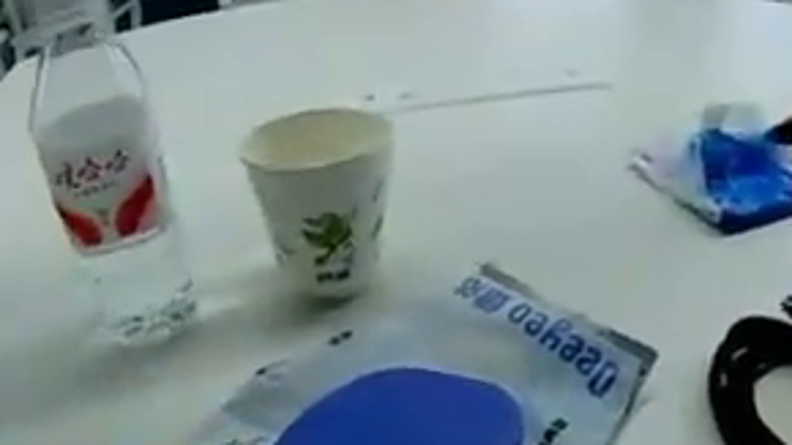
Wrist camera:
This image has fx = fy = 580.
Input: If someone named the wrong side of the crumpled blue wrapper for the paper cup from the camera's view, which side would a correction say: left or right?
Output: left
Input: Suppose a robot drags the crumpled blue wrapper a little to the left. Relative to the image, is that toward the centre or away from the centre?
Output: toward the centre
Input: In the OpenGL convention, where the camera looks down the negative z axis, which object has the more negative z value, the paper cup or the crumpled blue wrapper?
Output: the crumpled blue wrapper
